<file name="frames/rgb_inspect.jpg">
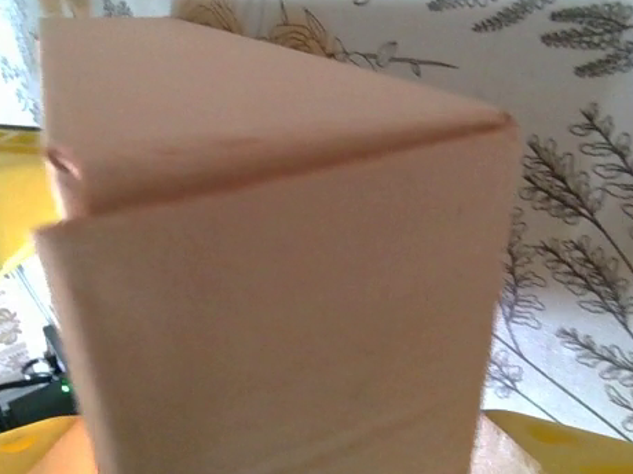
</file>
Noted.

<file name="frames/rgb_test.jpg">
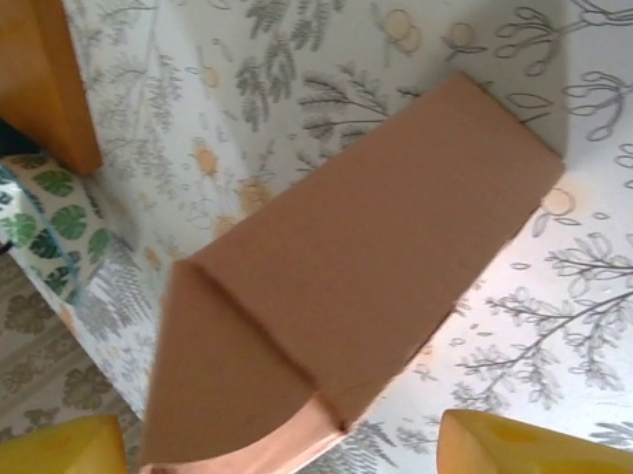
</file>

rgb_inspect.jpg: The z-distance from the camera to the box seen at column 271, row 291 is 6.1 cm.
